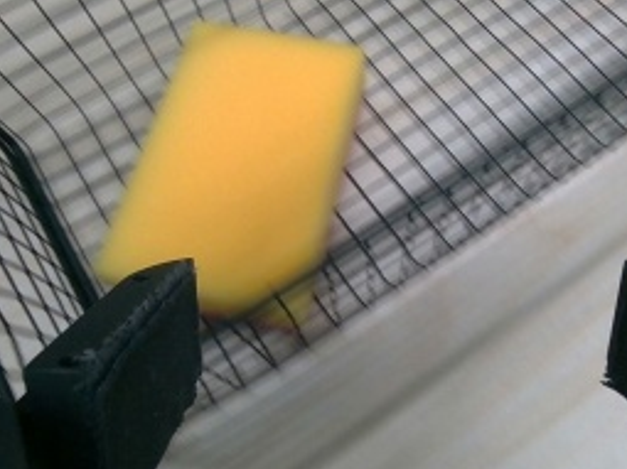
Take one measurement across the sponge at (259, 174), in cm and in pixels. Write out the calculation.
Physical size ≈ 7.1 cm
Opposite edges: (146, 140), (336, 198)
Size in pixels = √((336 − 146)² + (198 − 140)²) = 199 px
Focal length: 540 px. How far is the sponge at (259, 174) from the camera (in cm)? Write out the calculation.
Distance = focal length × physical size / size in pixels = 540 × 7.1 / 199 = 19.3 cm
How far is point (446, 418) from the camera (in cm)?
18.5
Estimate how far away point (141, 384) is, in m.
0.073
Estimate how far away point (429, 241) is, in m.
0.207
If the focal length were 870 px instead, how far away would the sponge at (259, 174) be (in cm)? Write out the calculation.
Distance = focal length × physical size / size in pixels = 870 × 7.1 / 199 = 31.0 cm
